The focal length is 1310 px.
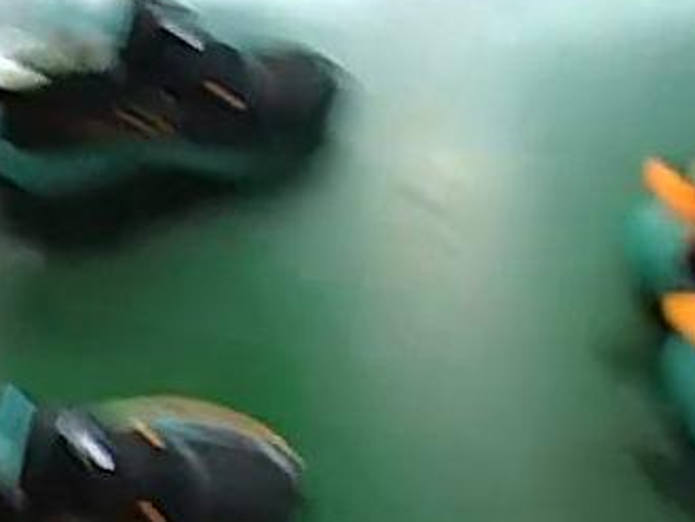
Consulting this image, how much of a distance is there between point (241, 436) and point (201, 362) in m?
0.10

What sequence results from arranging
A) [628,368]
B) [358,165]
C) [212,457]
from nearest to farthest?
1. [212,457]
2. [628,368]
3. [358,165]

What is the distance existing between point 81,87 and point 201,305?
0.545 feet

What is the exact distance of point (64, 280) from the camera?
0.81 m

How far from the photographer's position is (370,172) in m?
0.86

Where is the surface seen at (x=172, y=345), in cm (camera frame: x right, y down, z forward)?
(-10.9, 5.3, 81.5)

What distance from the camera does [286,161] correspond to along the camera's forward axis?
0.84 meters

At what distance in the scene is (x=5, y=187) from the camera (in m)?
0.81

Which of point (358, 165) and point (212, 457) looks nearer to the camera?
point (212, 457)

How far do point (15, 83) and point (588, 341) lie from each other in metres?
0.37

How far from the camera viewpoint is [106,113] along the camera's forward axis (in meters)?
0.78

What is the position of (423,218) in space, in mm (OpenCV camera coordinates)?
(49, -28, 871)

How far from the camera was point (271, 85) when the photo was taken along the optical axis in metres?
0.81

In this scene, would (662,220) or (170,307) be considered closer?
(662,220)

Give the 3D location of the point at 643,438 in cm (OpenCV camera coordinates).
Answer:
(16.3, 9.9, 76.1)

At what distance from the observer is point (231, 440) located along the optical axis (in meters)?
0.70

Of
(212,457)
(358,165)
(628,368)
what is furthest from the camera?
(358,165)

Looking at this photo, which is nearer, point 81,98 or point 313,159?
point 81,98

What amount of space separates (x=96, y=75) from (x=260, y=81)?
0.10m

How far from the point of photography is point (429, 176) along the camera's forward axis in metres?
0.88

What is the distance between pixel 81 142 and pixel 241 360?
166mm

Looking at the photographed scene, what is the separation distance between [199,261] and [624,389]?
0.27 metres

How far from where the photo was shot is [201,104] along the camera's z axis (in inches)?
31.11
